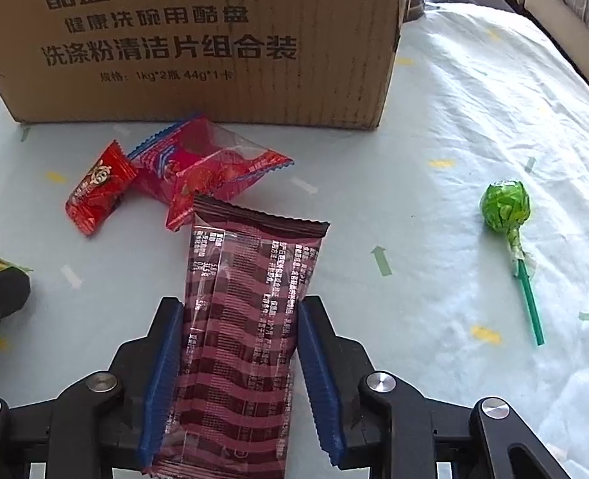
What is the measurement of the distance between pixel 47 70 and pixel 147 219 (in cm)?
10.5

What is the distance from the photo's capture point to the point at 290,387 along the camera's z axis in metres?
0.115

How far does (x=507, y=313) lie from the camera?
0.155m

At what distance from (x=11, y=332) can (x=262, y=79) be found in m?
0.168

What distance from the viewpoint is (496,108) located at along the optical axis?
22.9 centimetres

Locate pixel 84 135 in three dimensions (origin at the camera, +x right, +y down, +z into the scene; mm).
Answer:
(-123, -60, 204)

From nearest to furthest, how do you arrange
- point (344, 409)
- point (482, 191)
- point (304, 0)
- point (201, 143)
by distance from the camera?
point (344, 409), point (304, 0), point (201, 143), point (482, 191)

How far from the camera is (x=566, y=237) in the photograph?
17.6 cm

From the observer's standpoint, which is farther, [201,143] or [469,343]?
[201,143]

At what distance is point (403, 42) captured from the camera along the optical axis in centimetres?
26.5

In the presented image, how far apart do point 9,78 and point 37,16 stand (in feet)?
0.185

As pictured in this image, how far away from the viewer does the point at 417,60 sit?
0.829 feet

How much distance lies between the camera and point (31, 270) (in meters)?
0.155

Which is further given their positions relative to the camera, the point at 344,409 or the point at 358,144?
the point at 358,144

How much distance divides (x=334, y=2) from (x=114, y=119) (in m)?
0.141

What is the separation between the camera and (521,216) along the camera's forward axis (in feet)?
0.531

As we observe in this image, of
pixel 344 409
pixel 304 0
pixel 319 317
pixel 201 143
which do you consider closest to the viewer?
pixel 344 409

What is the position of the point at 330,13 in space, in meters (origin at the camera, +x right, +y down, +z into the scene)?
(0.018, -0.094, 0.146)

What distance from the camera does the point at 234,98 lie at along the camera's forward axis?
0.191 meters

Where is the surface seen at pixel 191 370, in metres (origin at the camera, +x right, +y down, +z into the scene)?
(-0.030, 0.040, 0.112)

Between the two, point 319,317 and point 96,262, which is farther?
point 96,262

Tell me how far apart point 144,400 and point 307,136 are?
0.539 ft

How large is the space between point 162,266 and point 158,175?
3.9 centimetres
